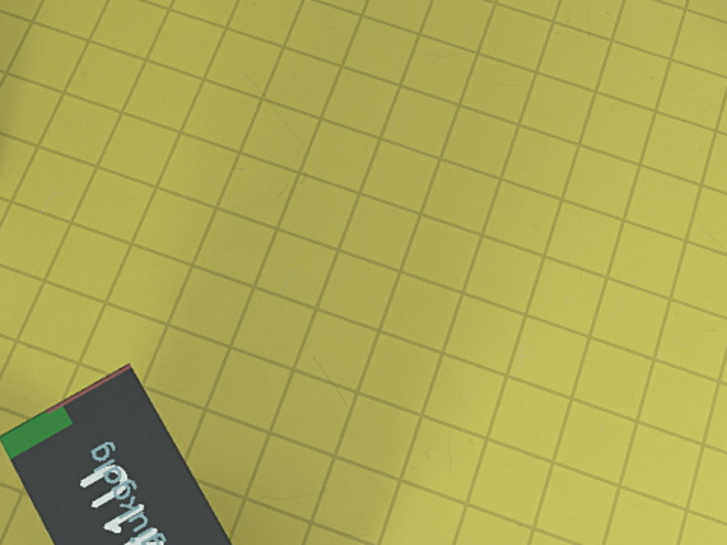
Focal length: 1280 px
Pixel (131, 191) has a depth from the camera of 54 centimetres.
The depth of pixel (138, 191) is 54 centimetres.
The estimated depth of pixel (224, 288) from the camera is 53 centimetres.
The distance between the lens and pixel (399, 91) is 56 centimetres.
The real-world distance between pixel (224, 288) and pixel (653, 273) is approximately 18 centimetres.
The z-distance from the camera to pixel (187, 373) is 52 centimetres.
